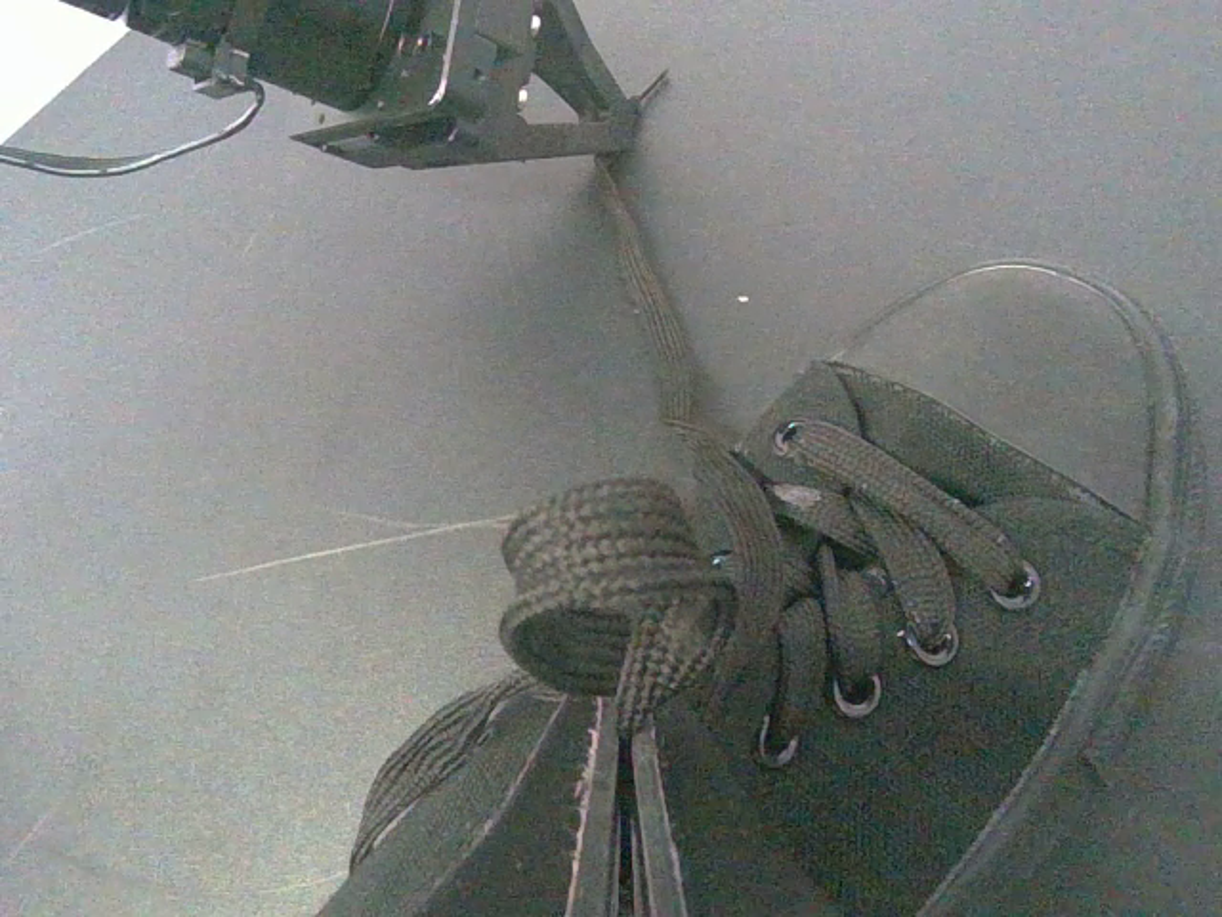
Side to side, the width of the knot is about three centimetres.
